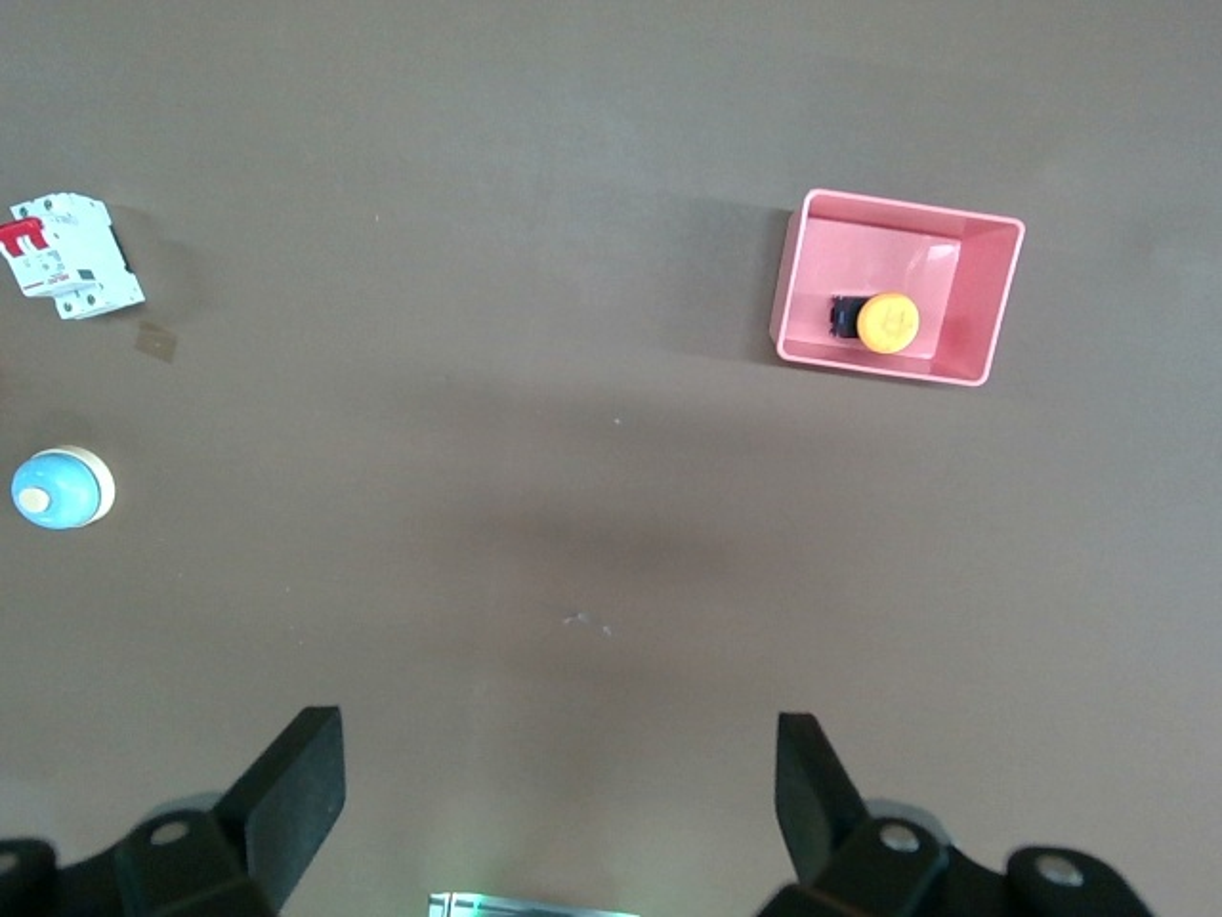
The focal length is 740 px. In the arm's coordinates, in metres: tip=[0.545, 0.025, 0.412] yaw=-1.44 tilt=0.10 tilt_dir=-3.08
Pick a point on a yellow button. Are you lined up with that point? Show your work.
Yellow button: at (888, 323)
Going straight down, the gripper lands at: (600, 423)
Gap right in the image ≈ 0.186 m
Gap up in the image ≈ 0.077 m
Image right, in the arm's axes = (cos(yaw), sin(yaw)) = (cos(-1.44), sin(-1.44)) = (0.130, -0.991)
Image up, in the arm's axes = (-sin(yaw), cos(yaw)) = (0.991, 0.130)
Move = gap right × image right + gap up × image up = 0.186 × (0.130, -0.991) + 0.077 × (0.991, 0.130) = (0.100, -0.174) m
Target = tip + move = (0.545, 0.025) + (0.100, -0.174) = (0.645, -0.149) m
Length of the move = √(0.100² + (-0.174)²) = 0.201 m
Lined up (within 0.02 m)? 0.201 ≥ 0.02, so no
